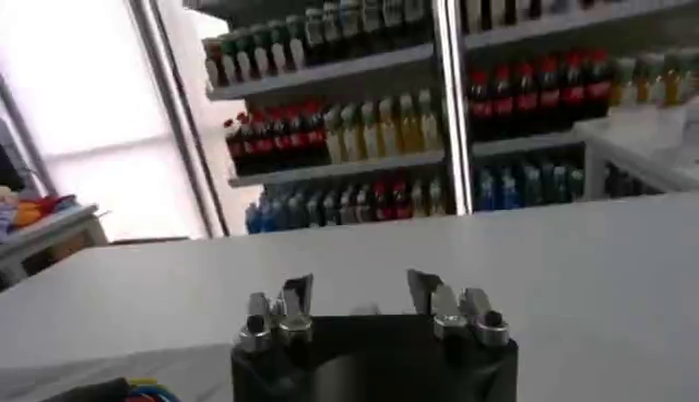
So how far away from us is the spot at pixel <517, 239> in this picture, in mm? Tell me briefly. Somewhere near 491 millimeters.
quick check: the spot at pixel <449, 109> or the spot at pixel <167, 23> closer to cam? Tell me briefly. The spot at pixel <449, 109>, it seems.
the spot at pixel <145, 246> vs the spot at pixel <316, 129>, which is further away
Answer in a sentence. I think the spot at pixel <316, 129>.
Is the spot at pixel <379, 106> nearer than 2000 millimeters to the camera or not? Yes
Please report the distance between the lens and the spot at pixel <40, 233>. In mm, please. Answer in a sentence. I'd say 1102 millimeters.
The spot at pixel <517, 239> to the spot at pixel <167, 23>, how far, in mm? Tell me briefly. approx 2236 millimeters
